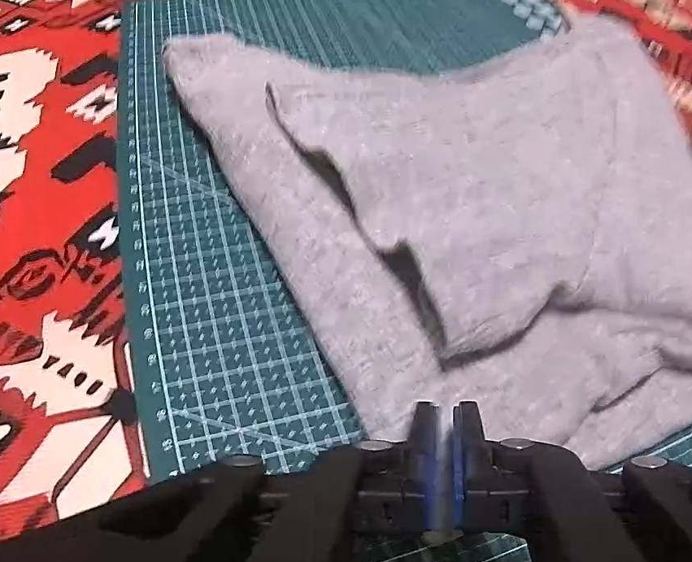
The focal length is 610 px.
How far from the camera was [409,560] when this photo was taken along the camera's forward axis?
0.514 ft

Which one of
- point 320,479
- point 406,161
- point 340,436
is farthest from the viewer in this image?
point 406,161

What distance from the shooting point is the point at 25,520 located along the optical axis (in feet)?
0.504

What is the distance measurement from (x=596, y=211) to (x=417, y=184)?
2.74 inches

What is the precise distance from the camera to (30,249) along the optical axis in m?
0.215

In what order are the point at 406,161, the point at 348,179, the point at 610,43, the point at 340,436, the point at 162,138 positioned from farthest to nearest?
the point at 610,43
the point at 162,138
the point at 406,161
the point at 348,179
the point at 340,436

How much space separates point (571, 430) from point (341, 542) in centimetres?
12.1

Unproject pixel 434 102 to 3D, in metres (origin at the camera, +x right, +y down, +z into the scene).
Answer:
(0.039, -0.082, 0.266)

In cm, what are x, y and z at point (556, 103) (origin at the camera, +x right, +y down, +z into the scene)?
(9.9, -8.6, 26.9)

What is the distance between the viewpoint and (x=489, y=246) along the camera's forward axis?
19.6 centimetres

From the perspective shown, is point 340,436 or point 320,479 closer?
point 320,479

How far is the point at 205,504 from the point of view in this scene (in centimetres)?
8.5

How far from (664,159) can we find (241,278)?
0.190 m

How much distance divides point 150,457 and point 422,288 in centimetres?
10.0

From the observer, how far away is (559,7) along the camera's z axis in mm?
394

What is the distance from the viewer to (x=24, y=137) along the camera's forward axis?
25.5 cm

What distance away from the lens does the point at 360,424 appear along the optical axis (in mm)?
183

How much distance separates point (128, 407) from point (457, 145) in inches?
6.42

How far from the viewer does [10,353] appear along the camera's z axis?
18.7 cm

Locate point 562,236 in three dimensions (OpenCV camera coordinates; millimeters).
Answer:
(76, -16, 204)

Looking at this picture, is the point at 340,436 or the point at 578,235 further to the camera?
the point at 578,235

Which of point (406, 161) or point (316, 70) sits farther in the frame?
point (316, 70)
